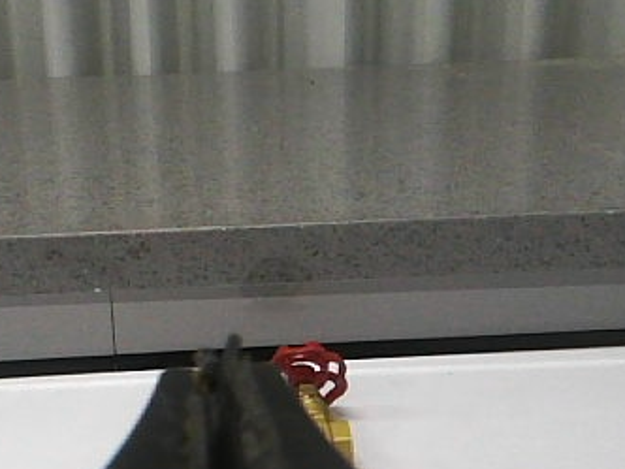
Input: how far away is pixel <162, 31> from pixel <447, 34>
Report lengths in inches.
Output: 13.7 inches.
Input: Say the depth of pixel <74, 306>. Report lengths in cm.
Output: 59.0 centimetres.
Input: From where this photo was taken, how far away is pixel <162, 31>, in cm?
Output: 109.7 centimetres.
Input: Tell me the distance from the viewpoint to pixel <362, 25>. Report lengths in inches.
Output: 44.9 inches.
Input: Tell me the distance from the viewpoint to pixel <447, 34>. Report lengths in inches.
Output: 45.4 inches.
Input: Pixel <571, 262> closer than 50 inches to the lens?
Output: Yes.
